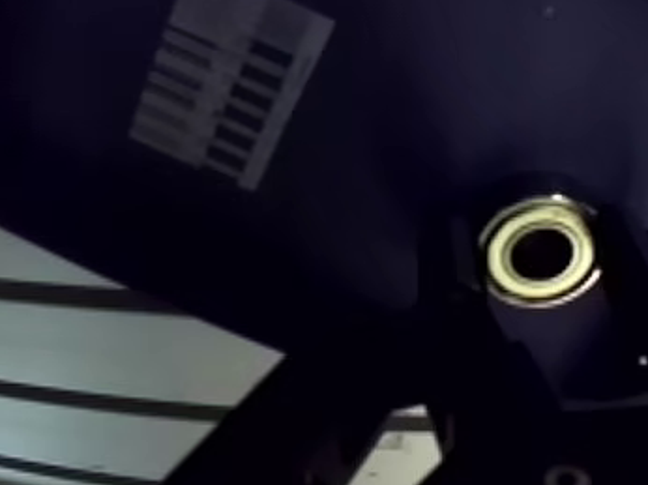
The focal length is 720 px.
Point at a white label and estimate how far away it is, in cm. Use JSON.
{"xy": [229, 73], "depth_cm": 16.4}
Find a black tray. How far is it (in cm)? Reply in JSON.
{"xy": [373, 15], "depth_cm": 15.8}
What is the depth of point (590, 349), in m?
0.206
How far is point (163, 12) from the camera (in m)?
0.157
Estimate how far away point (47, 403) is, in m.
0.235
